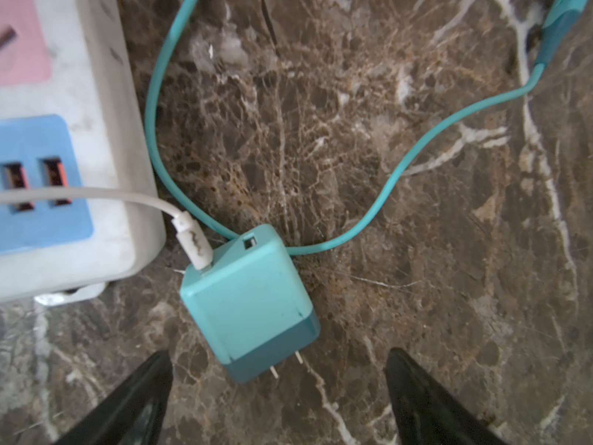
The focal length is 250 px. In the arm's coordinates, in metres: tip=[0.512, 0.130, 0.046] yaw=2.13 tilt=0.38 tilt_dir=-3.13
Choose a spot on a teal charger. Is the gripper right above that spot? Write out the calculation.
Teal charger: at (247, 300)
Where the gripper would land: (273, 356)
Gap right in the image ≈ -0.010 m
Gap up in the image ≈ 0.024 m
Image right, in the arm's axes = (cos(yaw), sin(yaw)) = (cos(2.13), sin(2.13)) = (-0.531, 0.848)
Image up, in the arm's axes = (-sin(yaw), cos(yaw)) = (-0.848, -0.531)
Move = gap right × image right + gap up × image up = -0.010 × (-0.531, 0.848) + 0.024 × (-0.848, -0.531) = (-0.015, -0.021) m
Target = tip + move = (0.512, 0.130) + (-0.015, -0.021) = (0.497, 0.109) m
Distance to move = √((-0.015)² + (-0.021)²) = 0.026 m
Lined up (within 0.02 m)? 0.026 ≥ 0.02, so no
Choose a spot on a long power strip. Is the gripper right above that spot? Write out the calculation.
Long power strip: at (32, 112)
Where the gripper would land: (273, 356)
Gap right in the image ≈ -0.068 m
Gap up in the image ≈ 0.082 m
Image right, in the arm's axes = (cos(yaw), sin(yaw)) = (cos(2.13), sin(2.13)) = (-0.531, 0.848)
Image up, in the arm's axes = (-sin(yaw), cos(yaw)) = (-0.848, -0.531)
Move = gap right × image right + gap up × image up = -0.068 × (-0.531, 0.848) + 0.082 × (-0.848, -0.531) = (-0.033, -0.101) m
Target = tip + move = (0.512, 0.130) + (-0.033, -0.101) = (0.479, 0.029) m
Distance to move = √((-0.033)² + (-0.101)²) = 0.106 m
Lined up (within 0.02 m)? 0.106 ≥ 0.02, so no
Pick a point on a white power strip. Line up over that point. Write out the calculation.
White power strip: at (86, 95)
Where the gripper would land: (273, 356)
Gap right in the image ≈ -0.054 m
Gap up in the image ≈ 0.087 m
Image right, in the arm's axes = (cos(yaw), sin(yaw)) = (cos(2.13), sin(2.13)) = (-0.531, 0.848)
Image up, in the arm's axes = (-sin(yaw), cos(yaw)) = (-0.848, -0.531)
Move = gap right × image right + gap up × image up = -0.054 × (-0.531, 0.848) + 0.087 × (-0.848, -0.531) = (-0.045, -0.092) m
Target = tip + move = (0.512, 0.130) + (-0.045, -0.092) = (0.467, 0.038) m
Distance to move = √((-0.045)² + (-0.092)²) = 0.102 m
Lined up before the move (within 0.02 m)? 0.102 ≥ 0.02, so no
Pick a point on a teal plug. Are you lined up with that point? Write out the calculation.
Teal plug: at (556, 31)
Where the gripper would land: (273, 356)
Gap right in the image ≈ 0.141 m
Gap up in the image ≈ 0.129 m
Image right, in the arm's axes = (cos(yaw), sin(yaw)) = (cos(2.13), sin(2.13)) = (-0.531, 0.848)
Image up, in the arm's axes = (-sin(yaw), cos(yaw)) = (-0.848, -0.531)
Move = gap right × image right + gap up × image up = 0.141 × (-0.531, 0.848) + 0.129 × (-0.848, -0.531) = (-0.184, 0.051) m
Target = tip + move = (0.512, 0.130) + (-0.184, 0.051) = (0.328, 0.181) m
Distance to move = √((-0.184)² + 0.051²) = 0.191 m
Lined up (within 0.02 m)? 0.191 ≥ 0.02, so no
